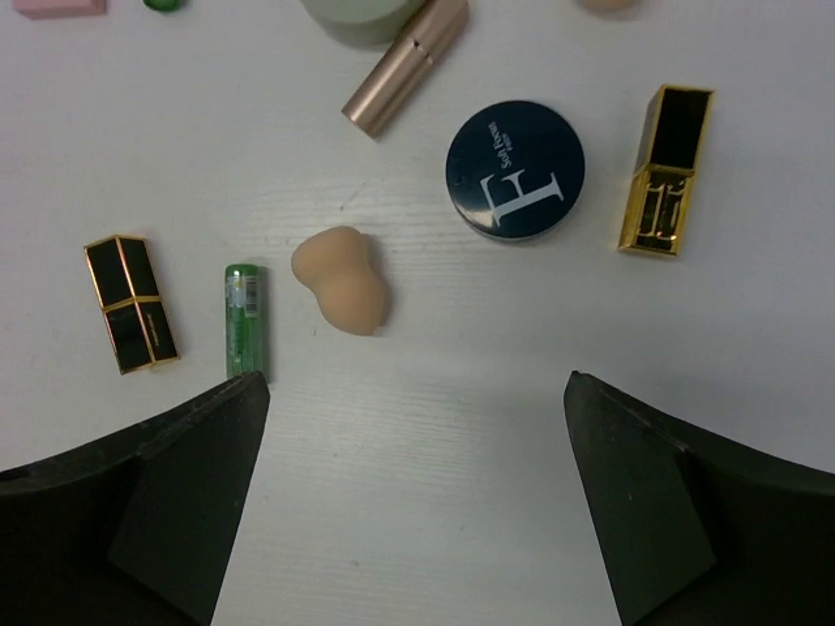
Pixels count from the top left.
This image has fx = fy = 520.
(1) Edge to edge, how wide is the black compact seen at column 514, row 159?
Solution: 6.1 centimetres.
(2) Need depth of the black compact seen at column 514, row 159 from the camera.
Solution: 23.2 centimetres.
